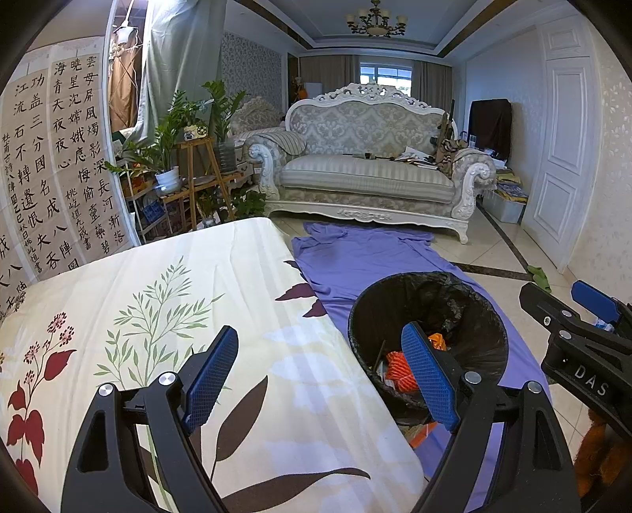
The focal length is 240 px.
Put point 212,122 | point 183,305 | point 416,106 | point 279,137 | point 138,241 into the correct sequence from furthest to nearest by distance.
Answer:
point 416,106 → point 279,137 → point 212,122 → point 138,241 → point 183,305

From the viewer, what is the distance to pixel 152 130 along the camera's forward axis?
1.049m

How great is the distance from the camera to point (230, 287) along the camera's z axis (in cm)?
30.6

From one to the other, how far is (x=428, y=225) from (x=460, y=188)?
14.64 inches

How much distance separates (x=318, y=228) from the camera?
1.765 meters

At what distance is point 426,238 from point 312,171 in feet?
3.106

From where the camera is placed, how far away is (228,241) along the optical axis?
1.340 feet

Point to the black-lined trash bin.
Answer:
(429, 339)

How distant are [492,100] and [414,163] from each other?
2292mm

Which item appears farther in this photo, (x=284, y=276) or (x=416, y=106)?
(x=416, y=106)

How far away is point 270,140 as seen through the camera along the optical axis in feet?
5.144

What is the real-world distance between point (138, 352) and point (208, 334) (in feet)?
0.316

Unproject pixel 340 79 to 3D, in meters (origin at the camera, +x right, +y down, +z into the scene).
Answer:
(0.485, -4.310, 4.388)

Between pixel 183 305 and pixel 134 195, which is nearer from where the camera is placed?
pixel 183 305

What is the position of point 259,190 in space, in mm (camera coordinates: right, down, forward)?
(-460, -577, 1774)

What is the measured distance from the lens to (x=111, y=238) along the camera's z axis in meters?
0.877

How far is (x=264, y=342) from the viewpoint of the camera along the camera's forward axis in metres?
0.235

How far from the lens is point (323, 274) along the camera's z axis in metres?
1.320
